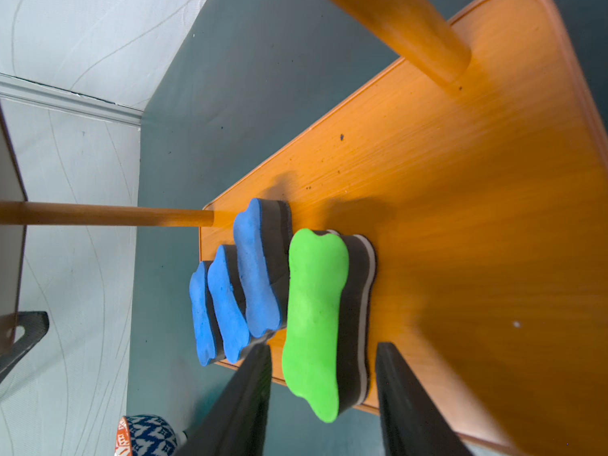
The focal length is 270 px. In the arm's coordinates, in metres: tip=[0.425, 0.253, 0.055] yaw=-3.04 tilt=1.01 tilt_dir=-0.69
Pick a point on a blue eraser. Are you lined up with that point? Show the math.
Blue eraser: pixel (263, 233)
Spot straight below the gripper: (389, 345)
Offset right in the image: about -0.063 m
Offset up in the image: about 0.049 m
Image right, in the arm's axes = (cos(yaw), sin(yaw)) = (cos(-3.04), sin(-3.04)) = (-0.995, -0.101)
Image up, in the arm's axes = (-sin(yaw), cos(yaw)) = (0.101, -0.995)
Move = offset right * image right + offset up * image up = -0.063 * (-0.995, -0.101) + 0.049 * (0.101, -0.995) = (0.068, -0.042) m
New position = tip + move = (0.425, 0.253) + (0.068, -0.042) = (0.493, 0.211) m
Distance to move = sqrt(0.068^2 + (-0.042)^2) = 0.080 m
Lined up (within 0.02 m)? 0.080 >= 0.02, so no
